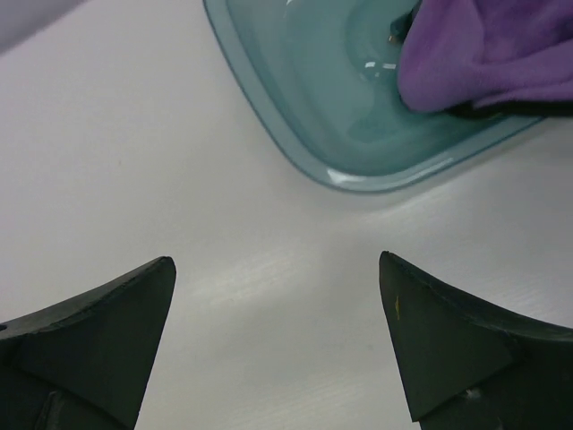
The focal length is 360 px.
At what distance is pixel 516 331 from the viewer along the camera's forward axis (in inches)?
2.66

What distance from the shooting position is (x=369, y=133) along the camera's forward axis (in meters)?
0.312

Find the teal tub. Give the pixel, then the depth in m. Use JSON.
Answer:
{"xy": [340, 116], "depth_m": 0.319}

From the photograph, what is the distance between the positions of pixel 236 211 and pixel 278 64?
14.7 centimetres

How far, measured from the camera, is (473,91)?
23.2 cm

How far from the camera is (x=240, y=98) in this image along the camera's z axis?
1.145 feet

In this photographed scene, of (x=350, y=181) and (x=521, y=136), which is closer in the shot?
(x=350, y=181)

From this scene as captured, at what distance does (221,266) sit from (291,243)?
0.072m

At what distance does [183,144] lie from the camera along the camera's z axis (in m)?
0.359

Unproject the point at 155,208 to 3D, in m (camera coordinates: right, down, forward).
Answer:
(-0.136, -0.009, 0.360)

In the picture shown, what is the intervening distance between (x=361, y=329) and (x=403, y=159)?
0.495 ft

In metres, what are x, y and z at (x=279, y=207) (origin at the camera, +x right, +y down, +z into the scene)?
(-0.008, -0.009, 0.331)

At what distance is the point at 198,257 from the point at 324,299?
0.128 meters

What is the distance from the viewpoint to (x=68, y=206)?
1.263 ft

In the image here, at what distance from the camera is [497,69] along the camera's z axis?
0.717ft

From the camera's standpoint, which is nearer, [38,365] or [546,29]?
[38,365]

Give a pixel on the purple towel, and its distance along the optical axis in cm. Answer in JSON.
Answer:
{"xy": [484, 54], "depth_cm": 24.3}

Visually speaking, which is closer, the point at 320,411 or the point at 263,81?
the point at 263,81

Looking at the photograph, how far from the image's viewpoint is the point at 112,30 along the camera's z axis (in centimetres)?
39.0
